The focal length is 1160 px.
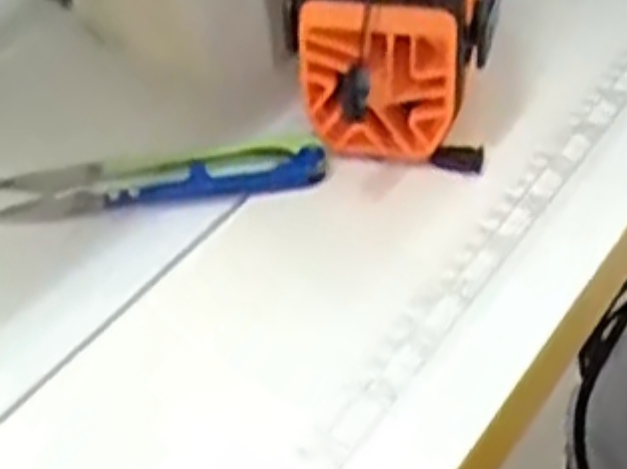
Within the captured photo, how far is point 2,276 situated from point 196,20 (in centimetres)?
12.1

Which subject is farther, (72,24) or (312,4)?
(72,24)

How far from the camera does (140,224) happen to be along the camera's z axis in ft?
1.334

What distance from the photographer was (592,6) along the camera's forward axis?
0.529 meters

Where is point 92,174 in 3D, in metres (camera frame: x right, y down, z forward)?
(-0.079, -0.022, 0.420)

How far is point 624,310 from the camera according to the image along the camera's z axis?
616 mm

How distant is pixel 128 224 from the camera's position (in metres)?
0.407

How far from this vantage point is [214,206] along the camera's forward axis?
40.9 centimetres

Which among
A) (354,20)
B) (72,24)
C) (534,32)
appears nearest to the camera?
(354,20)

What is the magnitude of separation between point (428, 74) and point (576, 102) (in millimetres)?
170

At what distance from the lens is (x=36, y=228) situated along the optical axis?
407mm

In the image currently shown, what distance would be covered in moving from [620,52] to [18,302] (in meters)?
0.292

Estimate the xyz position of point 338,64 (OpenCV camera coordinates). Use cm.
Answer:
(0.9, -5.8, 39.6)

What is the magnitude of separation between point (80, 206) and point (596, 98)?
0.819 feet

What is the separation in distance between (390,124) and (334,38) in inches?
1.62

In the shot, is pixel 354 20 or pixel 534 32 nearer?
pixel 354 20

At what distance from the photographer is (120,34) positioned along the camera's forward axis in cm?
47.6

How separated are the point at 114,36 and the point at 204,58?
5.6 centimetres

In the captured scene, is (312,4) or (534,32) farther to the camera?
(534,32)

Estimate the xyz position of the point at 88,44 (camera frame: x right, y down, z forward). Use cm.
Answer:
(-9.4, -7.9, 48.7)

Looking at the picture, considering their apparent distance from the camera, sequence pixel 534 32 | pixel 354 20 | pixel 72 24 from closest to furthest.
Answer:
pixel 354 20 < pixel 72 24 < pixel 534 32

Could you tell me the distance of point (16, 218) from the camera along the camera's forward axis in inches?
16.09

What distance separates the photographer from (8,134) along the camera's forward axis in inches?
17.90
